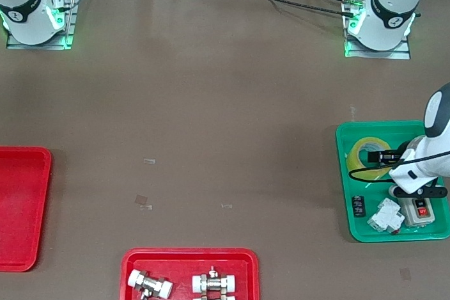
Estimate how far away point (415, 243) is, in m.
1.057
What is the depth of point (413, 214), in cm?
104.2
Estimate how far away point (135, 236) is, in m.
1.082
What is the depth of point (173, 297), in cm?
102.5
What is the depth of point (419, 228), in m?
1.071
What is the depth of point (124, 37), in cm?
128.1
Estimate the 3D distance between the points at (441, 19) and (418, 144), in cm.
71.1
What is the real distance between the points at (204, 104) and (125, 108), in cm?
22.7
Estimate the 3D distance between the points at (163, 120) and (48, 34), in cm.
46.5
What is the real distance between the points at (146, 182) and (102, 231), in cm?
17.4
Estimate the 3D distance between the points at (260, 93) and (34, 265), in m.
0.772
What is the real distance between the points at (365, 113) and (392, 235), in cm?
35.9
